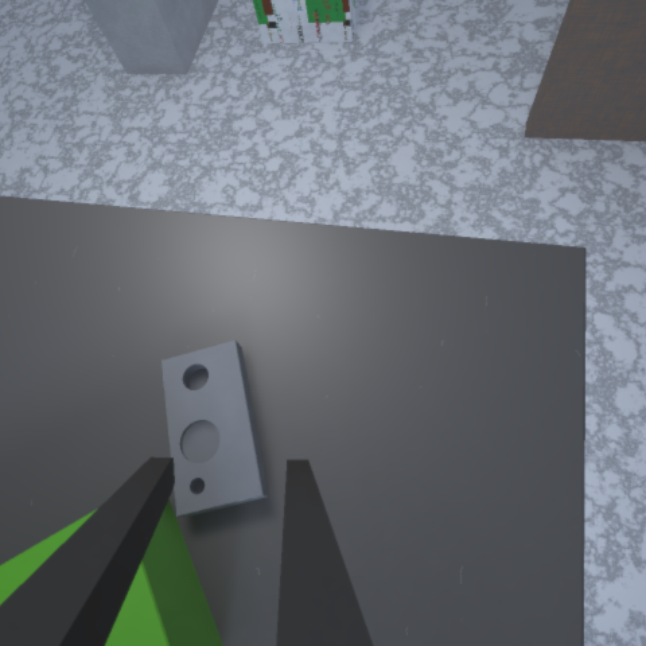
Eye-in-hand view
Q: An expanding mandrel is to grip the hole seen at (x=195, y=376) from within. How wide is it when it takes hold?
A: 19 millimetres
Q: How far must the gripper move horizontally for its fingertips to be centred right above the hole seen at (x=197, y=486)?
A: 65 millimetres
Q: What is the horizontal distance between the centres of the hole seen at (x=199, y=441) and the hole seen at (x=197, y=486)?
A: 27 millimetres
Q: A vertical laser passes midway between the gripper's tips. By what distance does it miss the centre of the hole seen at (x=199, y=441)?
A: 73 millimetres
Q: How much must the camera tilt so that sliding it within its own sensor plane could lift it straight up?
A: 66°
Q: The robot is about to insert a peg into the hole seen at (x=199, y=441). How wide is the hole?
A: 27 millimetres
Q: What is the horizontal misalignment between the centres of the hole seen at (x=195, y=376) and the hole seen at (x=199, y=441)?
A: 43 millimetres
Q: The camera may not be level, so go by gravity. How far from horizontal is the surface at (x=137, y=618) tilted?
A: 0°
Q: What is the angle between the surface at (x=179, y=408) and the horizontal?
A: 0°
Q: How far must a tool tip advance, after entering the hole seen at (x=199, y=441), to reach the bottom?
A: 4 millimetres
